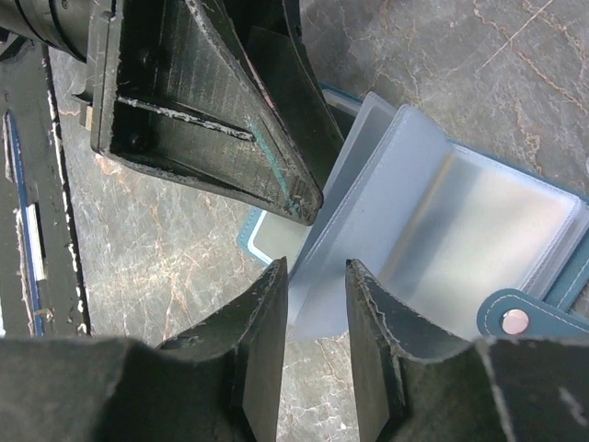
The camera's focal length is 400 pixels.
pixel (x=321, y=127) z-depth ... 18 cm
camera-nearest of pixel (x=537, y=351) and pixel (x=431, y=305) ... Pixel (x=537, y=351)
pixel (x=308, y=138) depth (from camera) ... 19 cm
pixel (x=260, y=292) depth value ... 11 cm
depth at pixel (x=152, y=69) ... 14 cm
measured distance pixel (x=352, y=266) to pixel (x=152, y=69) ... 10 cm
camera depth of pixel (x=352, y=266) ... 13 cm
pixel (x=260, y=292) / pixel (x=431, y=305) distance ... 9 cm
